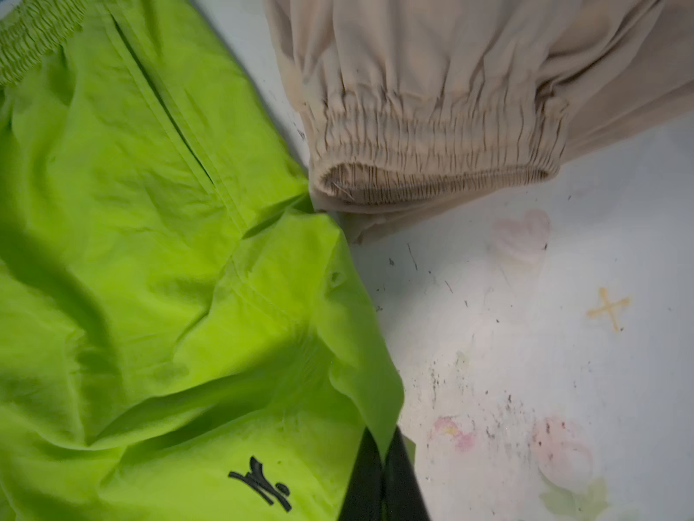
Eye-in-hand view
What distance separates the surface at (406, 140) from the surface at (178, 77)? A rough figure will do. roughly 19 cm
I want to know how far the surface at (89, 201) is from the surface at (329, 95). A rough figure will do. roughly 20 cm
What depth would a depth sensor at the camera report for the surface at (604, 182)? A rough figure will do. roughly 17 cm
